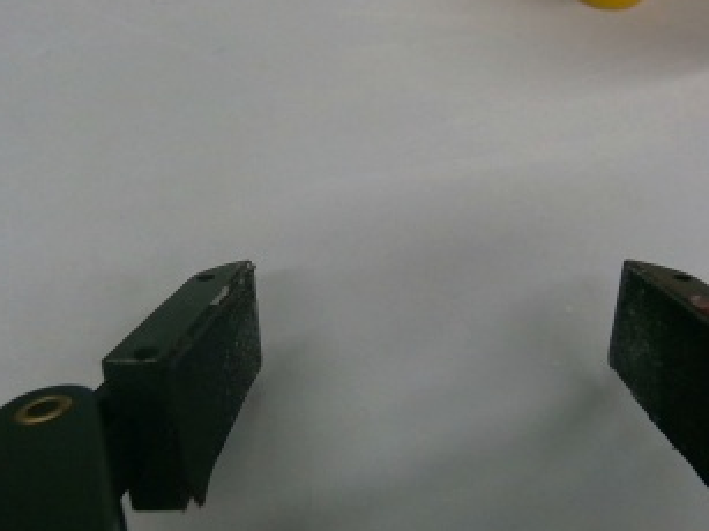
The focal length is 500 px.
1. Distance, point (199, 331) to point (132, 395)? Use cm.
Somewhere around 1.3 cm.
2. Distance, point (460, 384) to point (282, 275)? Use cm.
Somewhere around 4.8 cm.
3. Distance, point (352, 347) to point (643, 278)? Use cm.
Somewhere around 6.0 cm.
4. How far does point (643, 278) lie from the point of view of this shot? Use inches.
3.2 in, roughly.
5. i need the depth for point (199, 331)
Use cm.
Looks like 7.4 cm.
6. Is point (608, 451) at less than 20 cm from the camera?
yes
